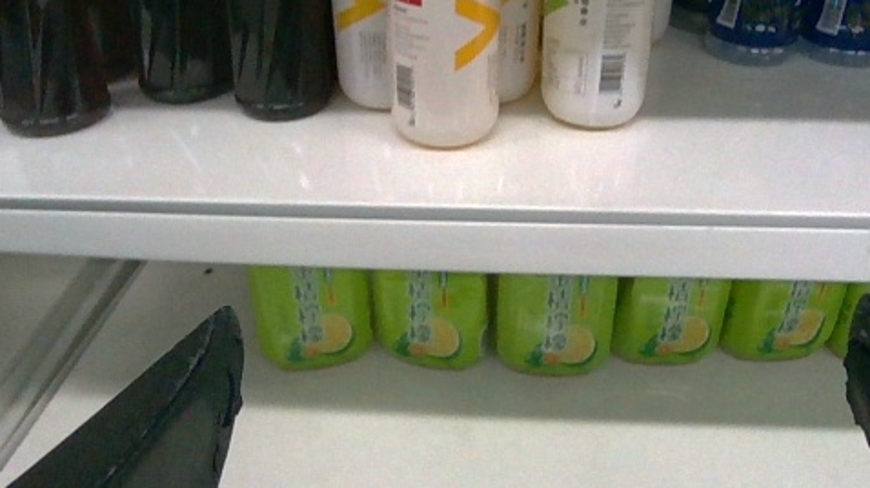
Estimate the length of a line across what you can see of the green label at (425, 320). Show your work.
Real span: about 9.0 cm
Opposite edges: (377, 320), (486, 320)
Apparent span = 486 - 377 = 109 px
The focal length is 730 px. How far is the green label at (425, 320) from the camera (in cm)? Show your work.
Depth = focal length * real span / apparent span = 730 * 9.0 / 109 = 60.3 cm
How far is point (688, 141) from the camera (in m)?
0.443
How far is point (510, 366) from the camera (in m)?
0.608
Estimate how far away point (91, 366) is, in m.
0.629
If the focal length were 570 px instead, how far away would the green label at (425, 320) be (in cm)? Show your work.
Depth = focal length * real span / apparent span = 570 * 9.0 / 109 = 47.1 cm
